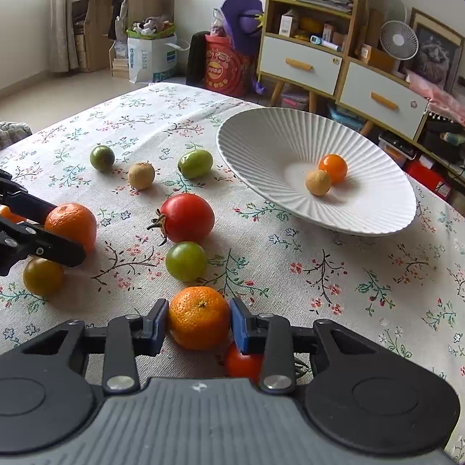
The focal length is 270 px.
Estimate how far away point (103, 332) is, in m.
0.089
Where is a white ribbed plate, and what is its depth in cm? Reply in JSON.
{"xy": [271, 147], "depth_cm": 26.6}
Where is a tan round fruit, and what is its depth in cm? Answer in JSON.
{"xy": [318, 183], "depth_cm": 22.3}
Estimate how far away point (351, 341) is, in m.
0.073
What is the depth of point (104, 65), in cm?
172.4
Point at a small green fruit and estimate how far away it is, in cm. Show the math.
Position in the image: (195, 164)
Opposite edges: (179, 169), (212, 158)
Apparent span = √((212 − 179)² + (169 − 158)²) = 35 px
Actual span ≈ 3.4 cm
Distance = focal length × actual span ÷ apparent span = 270 × 3.4 ÷ 35 = 26.2 cm
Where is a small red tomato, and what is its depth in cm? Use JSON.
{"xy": [239, 365], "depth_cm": 12.1}
